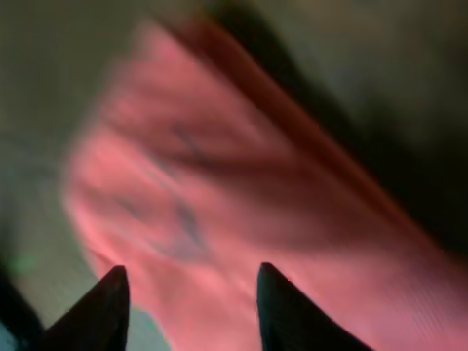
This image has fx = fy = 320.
fingertip plane to the shirt @ (272, 224): 9.4 cm
the shirt @ (272, 224) left/right of gripper: Right
